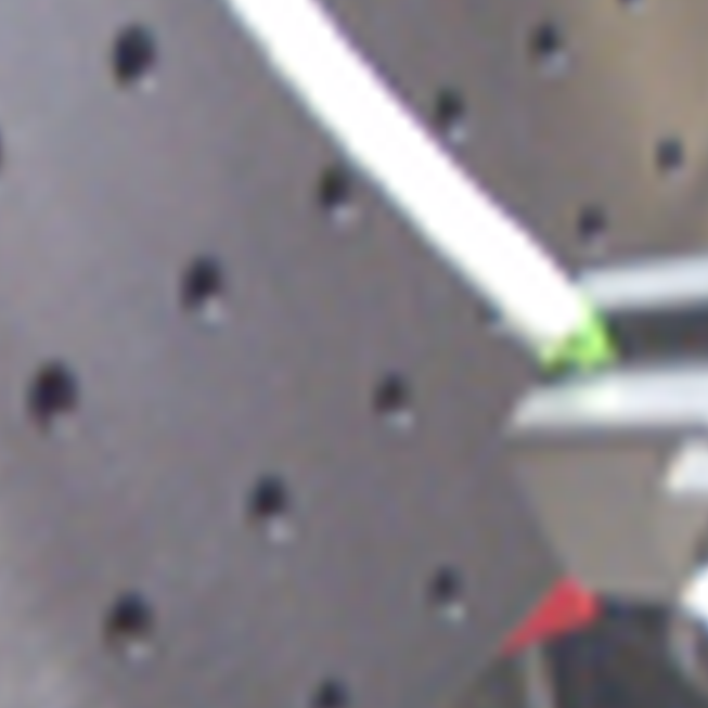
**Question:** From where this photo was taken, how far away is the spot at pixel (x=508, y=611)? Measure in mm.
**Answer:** 222 millimetres, roughly.

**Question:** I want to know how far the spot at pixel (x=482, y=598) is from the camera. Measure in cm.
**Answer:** About 21.8 centimetres from the camera.

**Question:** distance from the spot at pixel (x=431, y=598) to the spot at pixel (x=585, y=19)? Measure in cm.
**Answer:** About 8.1 centimetres.

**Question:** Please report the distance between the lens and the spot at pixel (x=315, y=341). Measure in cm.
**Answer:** Somewhere near 19.6 centimetres.

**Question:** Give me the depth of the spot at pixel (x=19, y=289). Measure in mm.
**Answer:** Around 167 millimetres.

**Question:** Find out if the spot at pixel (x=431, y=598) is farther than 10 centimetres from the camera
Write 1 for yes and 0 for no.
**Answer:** 1

